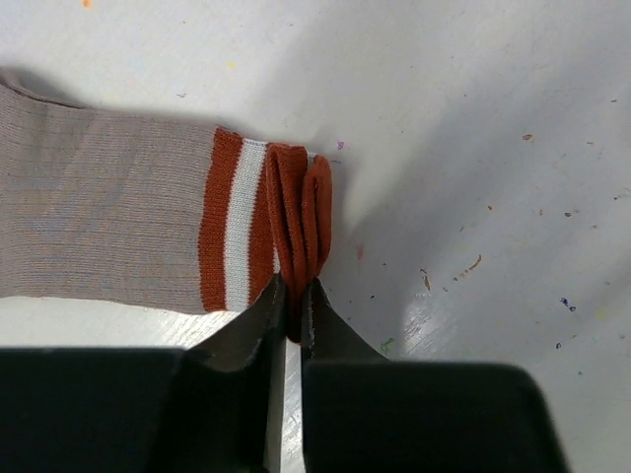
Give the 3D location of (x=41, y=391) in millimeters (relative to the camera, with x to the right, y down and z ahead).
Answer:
(-23, 13, 32)

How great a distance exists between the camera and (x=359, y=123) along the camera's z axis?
145 millimetres

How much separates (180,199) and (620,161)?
16.2 cm

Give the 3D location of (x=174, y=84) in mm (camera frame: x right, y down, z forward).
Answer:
(-56, -62, 154)

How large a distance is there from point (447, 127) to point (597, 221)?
6.3cm

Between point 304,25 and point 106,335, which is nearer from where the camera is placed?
point 304,25

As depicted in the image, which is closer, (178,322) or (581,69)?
(581,69)

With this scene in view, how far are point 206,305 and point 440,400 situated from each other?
0.136m

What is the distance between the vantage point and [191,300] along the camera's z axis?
0.156 m

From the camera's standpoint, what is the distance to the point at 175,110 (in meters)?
0.155

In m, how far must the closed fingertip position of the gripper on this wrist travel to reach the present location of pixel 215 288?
0.034

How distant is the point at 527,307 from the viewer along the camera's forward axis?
0.143 m

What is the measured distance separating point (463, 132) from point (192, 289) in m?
0.120

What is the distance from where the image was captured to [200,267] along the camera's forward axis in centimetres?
15.3

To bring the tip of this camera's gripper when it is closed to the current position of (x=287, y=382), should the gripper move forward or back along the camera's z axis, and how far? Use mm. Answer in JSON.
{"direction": "back", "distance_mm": 107}

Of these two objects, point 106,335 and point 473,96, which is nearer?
point 473,96

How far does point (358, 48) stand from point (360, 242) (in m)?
0.072

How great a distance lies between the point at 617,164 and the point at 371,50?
3.77 inches

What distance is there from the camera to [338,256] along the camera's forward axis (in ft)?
0.497

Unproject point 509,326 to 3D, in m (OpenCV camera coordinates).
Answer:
(0.074, 0.033, 0.145)

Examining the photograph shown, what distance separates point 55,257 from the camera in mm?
165

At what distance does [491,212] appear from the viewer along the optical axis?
0.464 ft

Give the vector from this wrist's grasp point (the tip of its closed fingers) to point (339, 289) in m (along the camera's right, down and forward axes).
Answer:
(0.016, 0.002, 0.003)

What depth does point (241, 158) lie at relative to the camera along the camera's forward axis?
0.147 meters

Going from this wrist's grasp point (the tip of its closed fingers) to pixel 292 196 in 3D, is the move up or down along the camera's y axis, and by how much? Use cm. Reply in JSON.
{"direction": "up", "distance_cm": 3.2}
